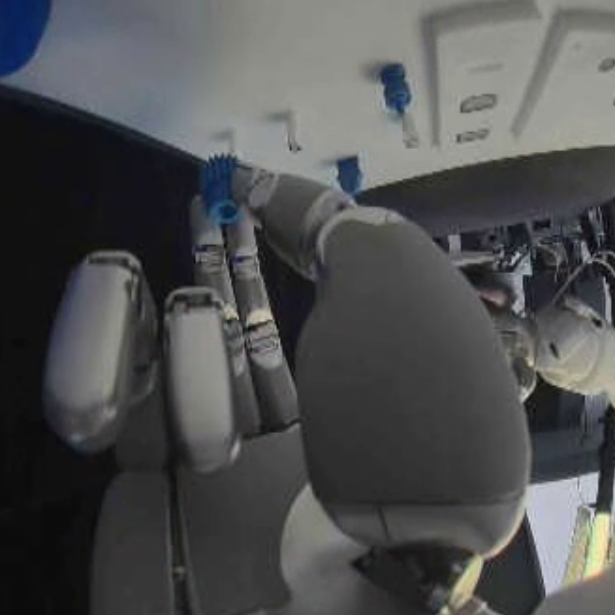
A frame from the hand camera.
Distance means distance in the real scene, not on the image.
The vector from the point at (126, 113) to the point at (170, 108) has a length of 0.027 meters.
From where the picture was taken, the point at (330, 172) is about 0.215 meters away.
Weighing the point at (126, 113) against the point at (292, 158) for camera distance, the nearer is the point at (126, 113).
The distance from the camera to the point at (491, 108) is 0.112 meters.
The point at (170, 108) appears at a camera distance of 0.110 meters.
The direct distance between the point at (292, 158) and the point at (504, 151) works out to 0.191 meters.
